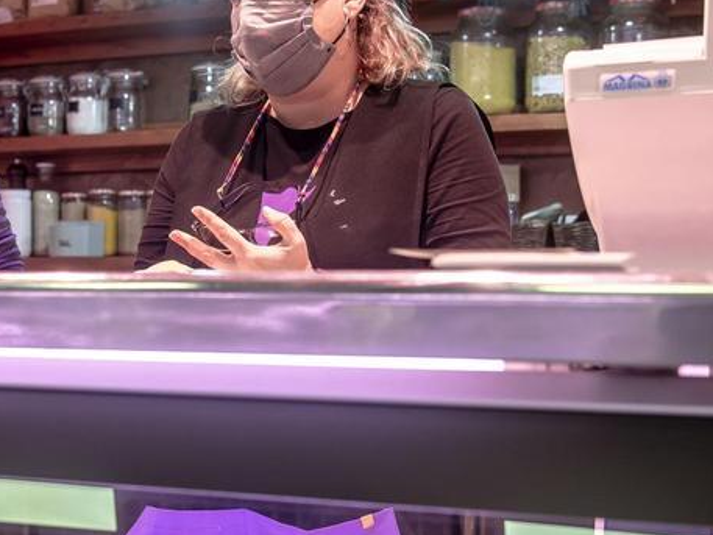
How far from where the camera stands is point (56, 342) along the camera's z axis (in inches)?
34.6

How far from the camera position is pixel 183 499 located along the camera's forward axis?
116cm

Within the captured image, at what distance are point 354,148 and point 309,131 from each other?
0.36 ft

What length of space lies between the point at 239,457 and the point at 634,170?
522mm

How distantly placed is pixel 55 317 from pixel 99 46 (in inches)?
195

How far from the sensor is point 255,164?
249cm

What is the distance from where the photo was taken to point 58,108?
5.48m

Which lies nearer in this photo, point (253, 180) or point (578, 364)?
point (578, 364)

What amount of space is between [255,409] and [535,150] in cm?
427

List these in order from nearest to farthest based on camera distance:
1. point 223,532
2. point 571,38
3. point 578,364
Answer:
point 578,364 → point 223,532 → point 571,38

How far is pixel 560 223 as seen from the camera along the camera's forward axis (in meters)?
4.58

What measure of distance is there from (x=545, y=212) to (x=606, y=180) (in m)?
3.30

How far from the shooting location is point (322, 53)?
2.41 metres

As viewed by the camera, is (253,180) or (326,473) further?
(253,180)

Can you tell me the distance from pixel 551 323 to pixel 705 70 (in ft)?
1.47

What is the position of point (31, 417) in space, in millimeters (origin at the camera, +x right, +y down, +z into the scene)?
(-211, 97, 908)

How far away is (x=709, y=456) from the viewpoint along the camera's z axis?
80 cm

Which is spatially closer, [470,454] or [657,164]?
[470,454]

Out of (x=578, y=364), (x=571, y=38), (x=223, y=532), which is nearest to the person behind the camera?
(x=578, y=364)

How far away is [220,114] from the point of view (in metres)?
2.55

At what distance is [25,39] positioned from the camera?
561 centimetres

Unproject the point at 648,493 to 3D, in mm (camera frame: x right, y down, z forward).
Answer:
(159, 125, 806)

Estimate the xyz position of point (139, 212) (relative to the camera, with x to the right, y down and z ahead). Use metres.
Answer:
(-0.82, -0.21, 5.34)
